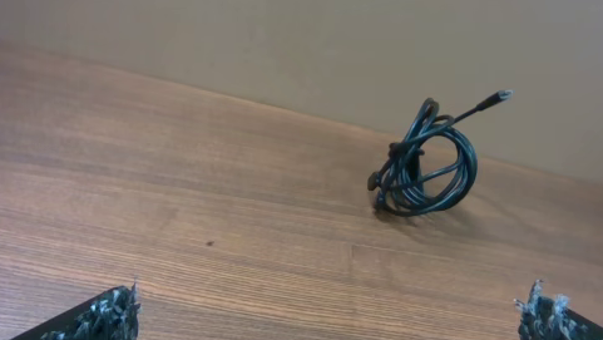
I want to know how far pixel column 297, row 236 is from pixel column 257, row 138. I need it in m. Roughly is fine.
It's about 0.19 meters.

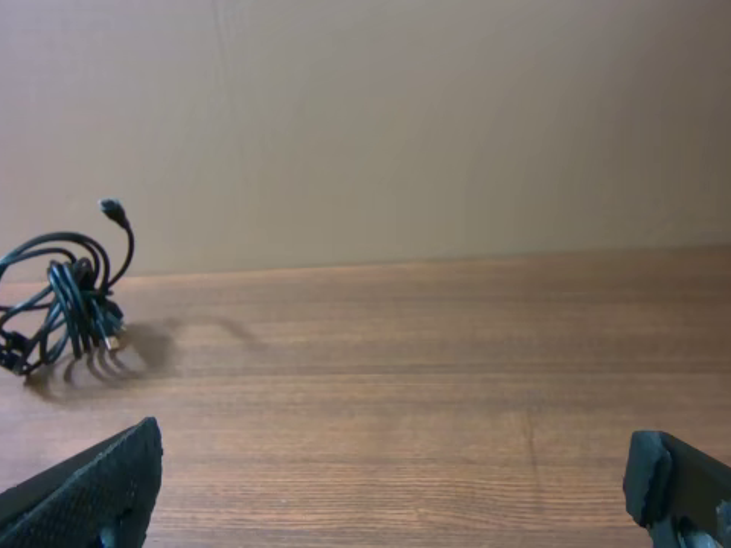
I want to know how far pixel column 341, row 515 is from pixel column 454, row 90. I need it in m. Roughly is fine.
It's about 0.44 meters.

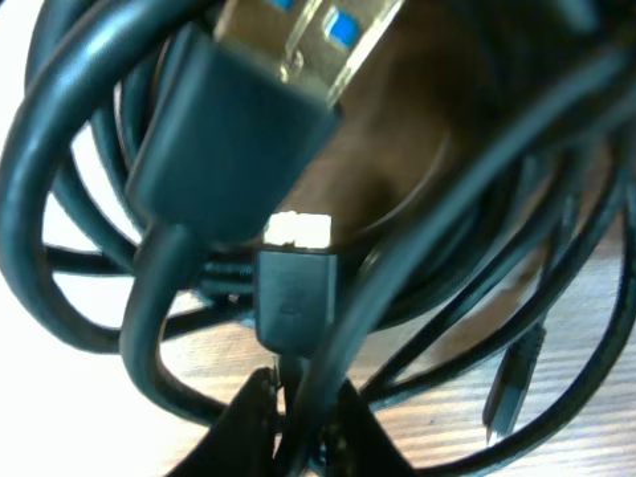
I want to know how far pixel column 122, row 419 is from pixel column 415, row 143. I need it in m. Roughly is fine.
It's about 0.13 meters.

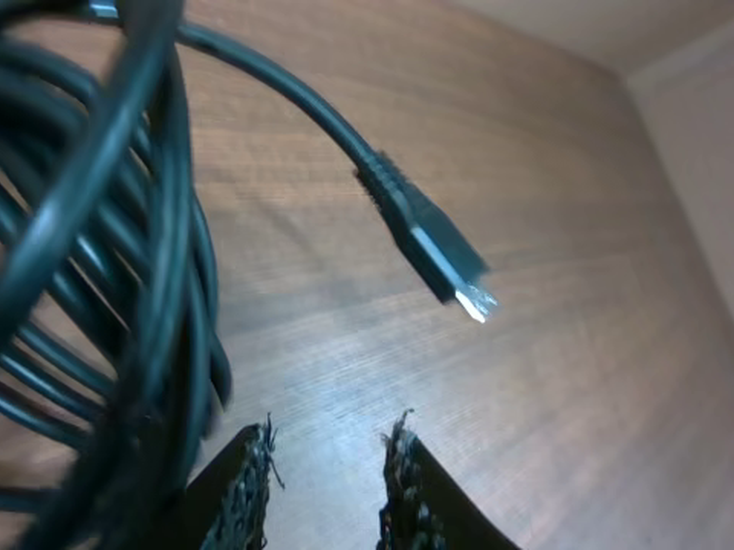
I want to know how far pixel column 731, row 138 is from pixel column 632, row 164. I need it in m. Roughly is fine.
It's about 0.18 meters.

